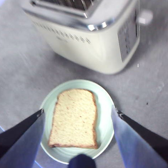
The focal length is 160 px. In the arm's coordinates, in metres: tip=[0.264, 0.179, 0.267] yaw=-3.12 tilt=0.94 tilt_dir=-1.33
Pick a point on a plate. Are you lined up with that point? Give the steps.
Plate: pixel (105, 104)
Spot straight below the gripper: (112, 154)
Gap right in the picture ≈ -0.004 m
Gap up in the picture ≈ 0.107 m
Picture right, in the arm's axes = (cos(yaw), sin(yaw)) = (cos(-3.12), sin(-3.12)) = (-1.000, -0.022)
Picture up, in the arm's axes = (-sin(yaw), cos(yaw)) = (0.022, -1.000)
Move = gap right × picture right + gap up × picture up = -0.004 × (-1.000, -0.022) + 0.107 × (0.022, -1.000) = (0.006, -0.107) m
Target = tip + move = (0.264, 0.179) + (0.006, -0.107) = (0.270, 0.072) m
Length of the move = √(0.006² + (-0.107)²) = 0.107 m
Lined up (within 0.02 m)? 0.107 ≥ 0.02, so no
